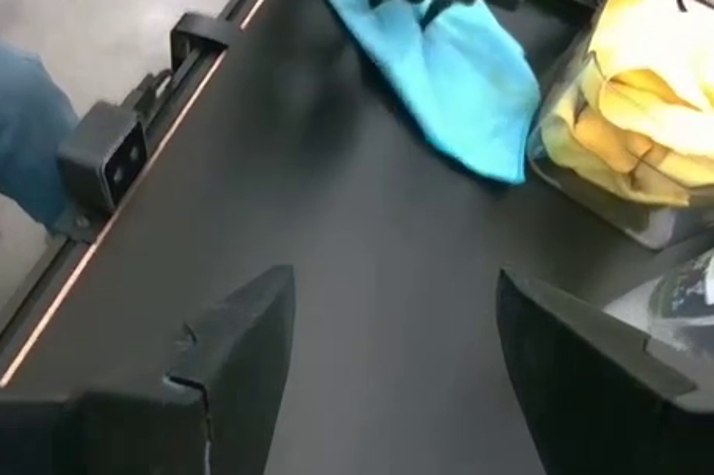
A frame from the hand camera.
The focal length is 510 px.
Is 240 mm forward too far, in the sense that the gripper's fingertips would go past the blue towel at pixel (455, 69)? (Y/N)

N

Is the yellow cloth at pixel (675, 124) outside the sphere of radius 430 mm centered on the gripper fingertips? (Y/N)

N

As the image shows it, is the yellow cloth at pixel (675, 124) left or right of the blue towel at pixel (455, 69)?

right

